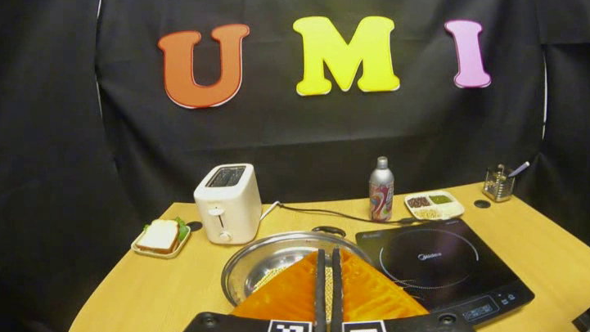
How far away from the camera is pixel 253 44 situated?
748 mm

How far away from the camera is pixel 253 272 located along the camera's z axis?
464mm

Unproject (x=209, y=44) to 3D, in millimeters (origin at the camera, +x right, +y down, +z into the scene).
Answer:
(-296, -437, 742)

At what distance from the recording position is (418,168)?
858 millimetres

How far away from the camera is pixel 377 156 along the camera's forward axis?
85.7 cm

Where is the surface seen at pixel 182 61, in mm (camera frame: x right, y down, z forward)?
(-392, -376, 754)

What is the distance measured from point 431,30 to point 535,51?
0.543m

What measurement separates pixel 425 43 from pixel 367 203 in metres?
0.643

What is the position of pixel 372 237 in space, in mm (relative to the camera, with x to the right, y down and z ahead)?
(159, 177, 522)

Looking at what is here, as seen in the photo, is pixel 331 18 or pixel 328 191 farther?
pixel 328 191

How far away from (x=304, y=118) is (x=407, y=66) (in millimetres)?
405

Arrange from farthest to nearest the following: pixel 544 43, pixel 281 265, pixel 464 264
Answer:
pixel 544 43
pixel 281 265
pixel 464 264

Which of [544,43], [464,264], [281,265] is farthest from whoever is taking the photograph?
[544,43]

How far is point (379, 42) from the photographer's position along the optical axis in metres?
0.739

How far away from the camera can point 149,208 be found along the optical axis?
0.877 meters

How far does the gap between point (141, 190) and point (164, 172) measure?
12.9 cm

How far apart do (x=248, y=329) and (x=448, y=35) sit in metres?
1.011

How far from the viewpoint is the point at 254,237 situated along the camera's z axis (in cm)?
63.5

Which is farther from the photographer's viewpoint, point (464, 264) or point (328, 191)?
point (328, 191)

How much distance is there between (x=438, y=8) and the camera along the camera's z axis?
2.138 ft

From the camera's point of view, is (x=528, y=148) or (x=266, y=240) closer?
(x=266, y=240)

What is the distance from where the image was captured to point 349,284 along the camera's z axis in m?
0.110

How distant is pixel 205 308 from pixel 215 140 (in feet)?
1.962
